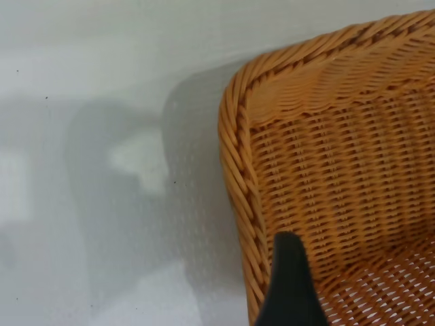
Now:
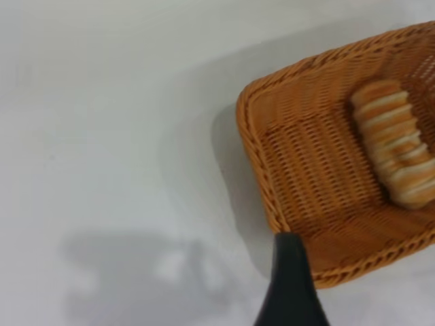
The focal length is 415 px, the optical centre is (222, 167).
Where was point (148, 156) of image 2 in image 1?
[50, 112]
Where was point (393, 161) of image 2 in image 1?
out of view
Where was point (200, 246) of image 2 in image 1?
[127, 281]
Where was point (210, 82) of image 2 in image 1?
out of view
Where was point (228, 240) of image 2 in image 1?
[176, 273]
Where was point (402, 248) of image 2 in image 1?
on the gripper
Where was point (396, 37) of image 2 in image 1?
out of view
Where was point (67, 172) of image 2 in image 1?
out of view
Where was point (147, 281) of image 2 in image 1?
out of view
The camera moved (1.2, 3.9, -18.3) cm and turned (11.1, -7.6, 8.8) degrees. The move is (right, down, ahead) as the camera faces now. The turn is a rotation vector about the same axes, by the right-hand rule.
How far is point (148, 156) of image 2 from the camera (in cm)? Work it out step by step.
Match in image 1: (50, 112)
Lens distortion: small
With the camera's turn undone = (50, 112) rotated by (-11.1, 7.6, -8.8) degrees = (112, 215)
Shift in y = 215 - 156 = 59 px
Pixels from centre = 215 - 167 = 48 px
Depth = (focal length * move down - pixels from centre * move ahead) / shift = (415 * 3.9 - 48 * (-18.3)) / 59 = (1618.5 - (-878.4)) / 59 = 2496.9 / 59 = 42.3 cm
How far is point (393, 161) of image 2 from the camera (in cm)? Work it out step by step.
Match in image 1: out of view, so can't triangulate
Estimated depth ≈ 41.1 cm
